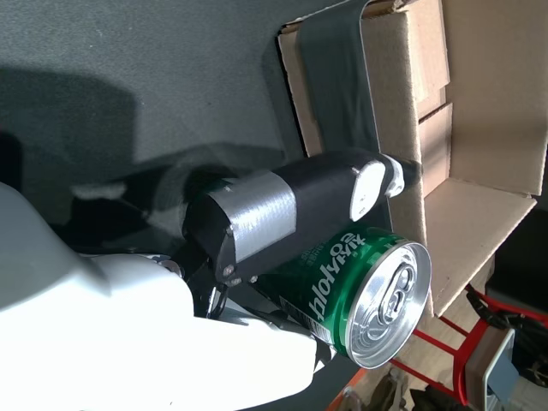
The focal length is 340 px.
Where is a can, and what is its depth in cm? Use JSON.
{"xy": [356, 288], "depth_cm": 11.5}
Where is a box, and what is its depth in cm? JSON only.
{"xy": [473, 126], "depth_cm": 32.5}
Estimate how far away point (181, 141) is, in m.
0.19
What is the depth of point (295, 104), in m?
0.23
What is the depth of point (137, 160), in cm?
18.0
